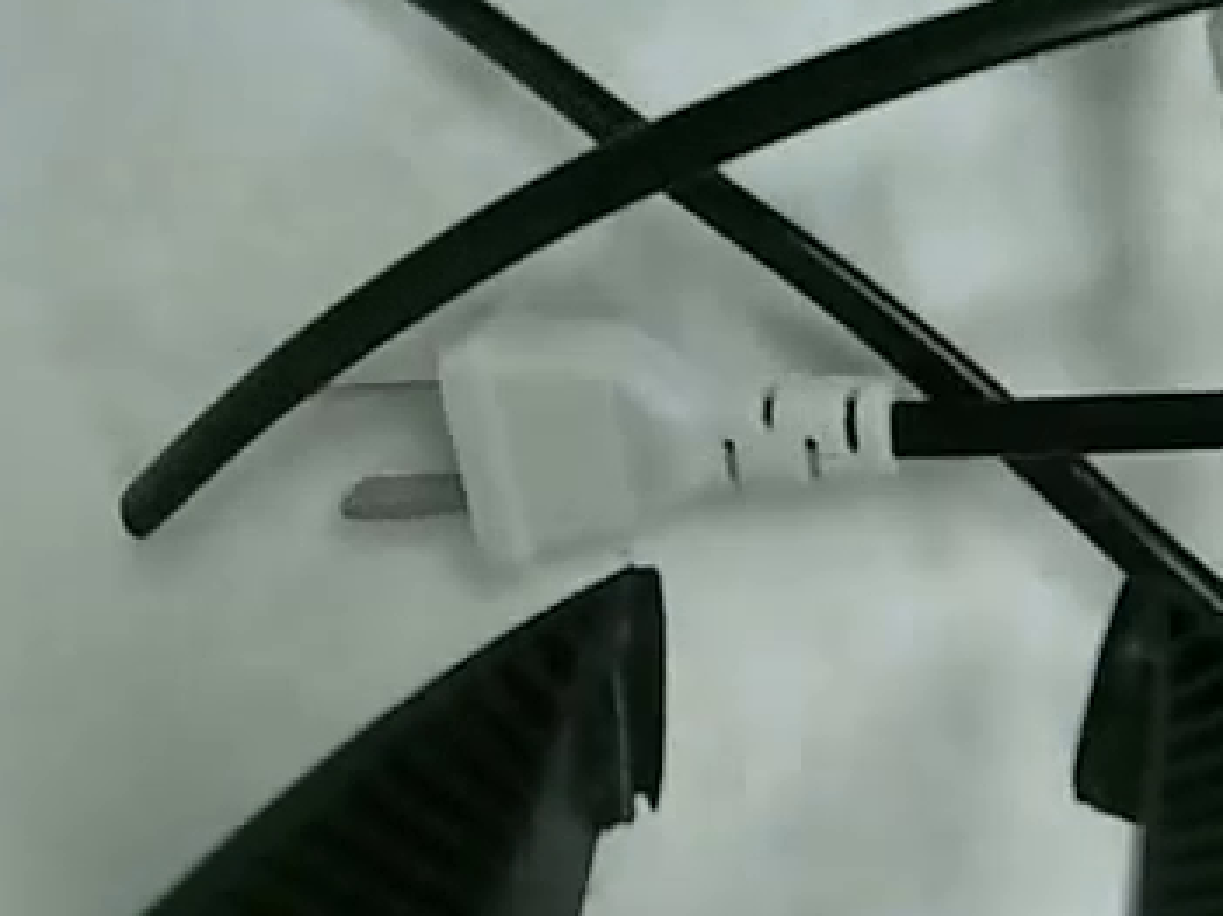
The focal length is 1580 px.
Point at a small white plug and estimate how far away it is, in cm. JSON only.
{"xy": [587, 426], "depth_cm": 14.6}
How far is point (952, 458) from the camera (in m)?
0.136
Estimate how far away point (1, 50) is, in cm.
16.2
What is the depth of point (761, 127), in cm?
11.9
